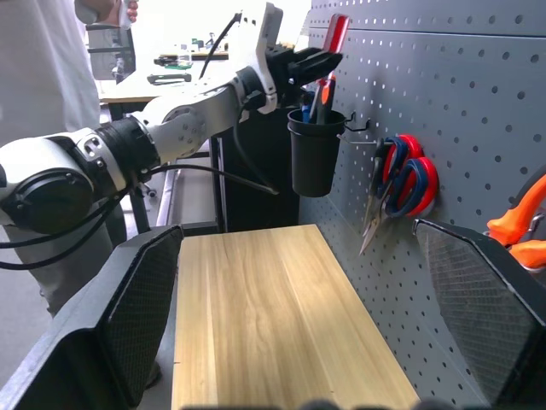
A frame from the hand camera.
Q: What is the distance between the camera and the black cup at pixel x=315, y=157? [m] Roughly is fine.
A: 0.46m
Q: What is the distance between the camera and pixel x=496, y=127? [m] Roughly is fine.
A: 0.24m
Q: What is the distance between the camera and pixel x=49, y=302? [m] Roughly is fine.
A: 0.79m
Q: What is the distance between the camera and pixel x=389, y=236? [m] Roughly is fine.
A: 0.42m
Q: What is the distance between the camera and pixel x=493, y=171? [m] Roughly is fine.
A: 0.25m
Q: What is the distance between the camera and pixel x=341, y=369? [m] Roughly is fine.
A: 0.42m
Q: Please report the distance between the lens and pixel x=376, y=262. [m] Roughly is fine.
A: 0.46m
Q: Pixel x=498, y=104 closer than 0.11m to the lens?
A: no
